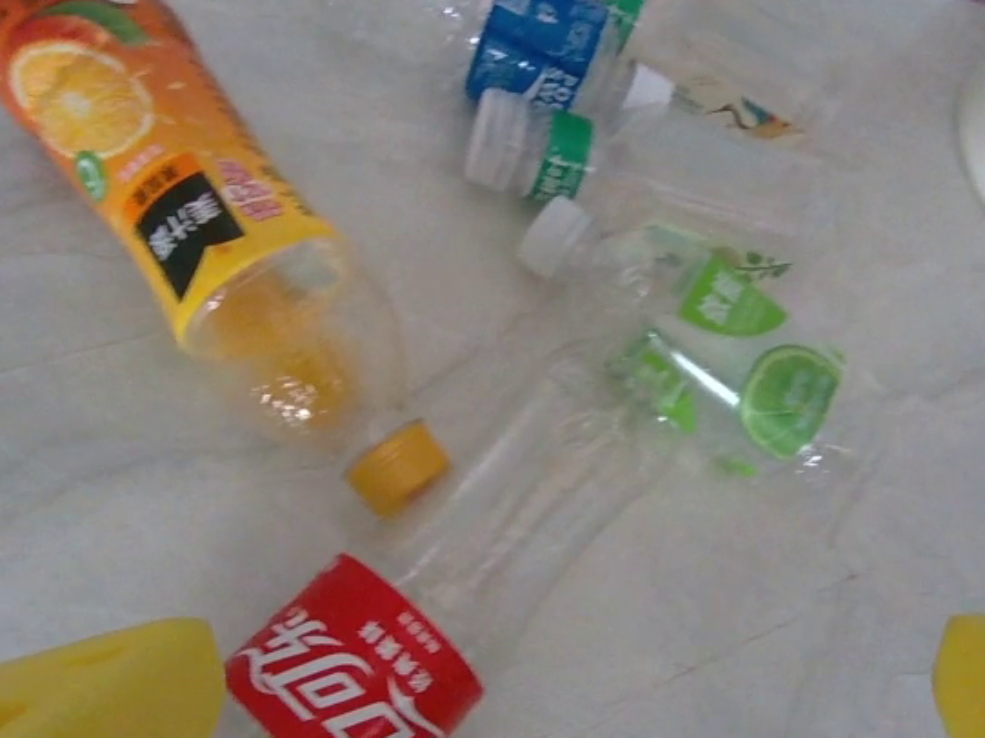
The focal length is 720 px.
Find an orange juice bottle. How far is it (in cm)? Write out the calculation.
Position in the image: (260, 288)
Opposite edges: (151, 285), (287, 182)
Apparent size = sqrt((287 - 151)^2 + (285 - 182)^2) = 171 px
True size: about 5.3 cm
Distance from the camera = focal length * true size / apparent size = 720 * 5.3 / 171 = 22.3 cm
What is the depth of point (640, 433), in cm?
30.9
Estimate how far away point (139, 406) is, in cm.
24.2
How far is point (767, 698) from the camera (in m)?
0.28
